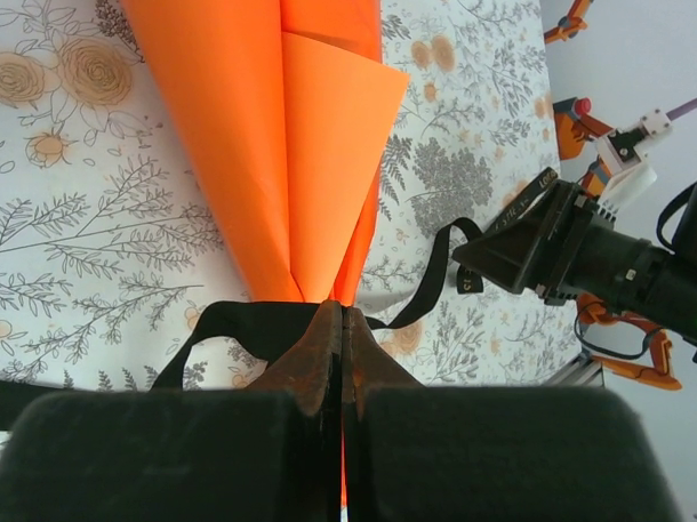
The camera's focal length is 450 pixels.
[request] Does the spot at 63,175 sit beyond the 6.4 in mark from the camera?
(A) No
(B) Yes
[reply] B
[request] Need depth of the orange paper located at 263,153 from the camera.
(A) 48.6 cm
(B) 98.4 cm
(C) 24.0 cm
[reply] C
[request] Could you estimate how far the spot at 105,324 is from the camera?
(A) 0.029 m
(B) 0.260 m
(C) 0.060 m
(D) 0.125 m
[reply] B
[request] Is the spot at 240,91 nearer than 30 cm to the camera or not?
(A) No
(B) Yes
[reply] B
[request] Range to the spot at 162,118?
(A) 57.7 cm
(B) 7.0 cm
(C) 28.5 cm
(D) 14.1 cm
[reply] C
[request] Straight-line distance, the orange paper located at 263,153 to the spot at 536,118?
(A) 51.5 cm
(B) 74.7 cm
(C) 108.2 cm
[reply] A
